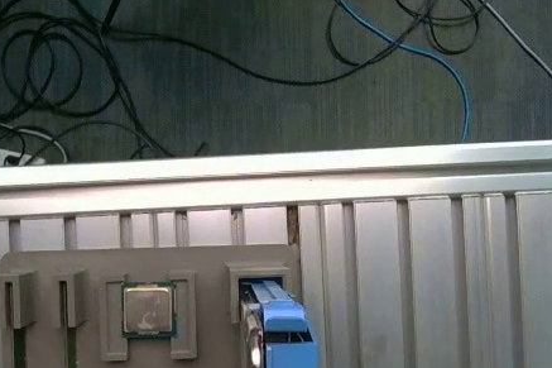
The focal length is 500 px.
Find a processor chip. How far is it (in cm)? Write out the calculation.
Pixel: (148, 302)
Endpoints: (148, 283), (148, 337)
Size in the image = 337 − 283 = 54 px
Real size ≈ 3.6 cm
Depth = focal length × real size / size in the image = 500 × 3.6 / 54 = 33.3 cm
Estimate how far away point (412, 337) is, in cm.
36.0
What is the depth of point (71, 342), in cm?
34.2
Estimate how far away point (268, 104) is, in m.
1.19
